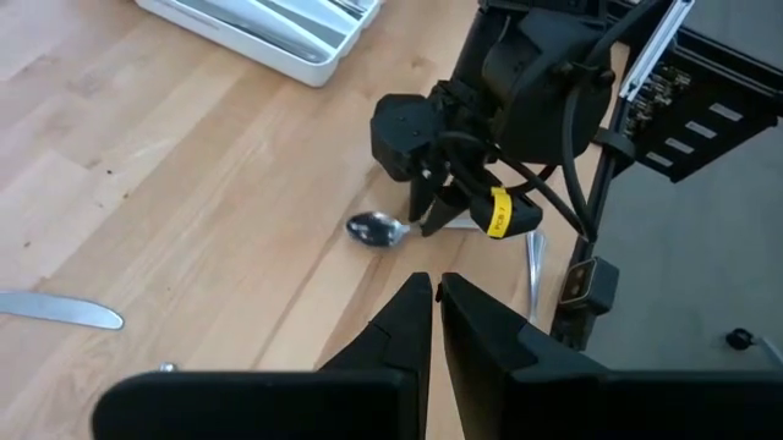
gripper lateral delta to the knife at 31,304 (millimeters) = 310 to the left
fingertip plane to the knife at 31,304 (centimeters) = 18
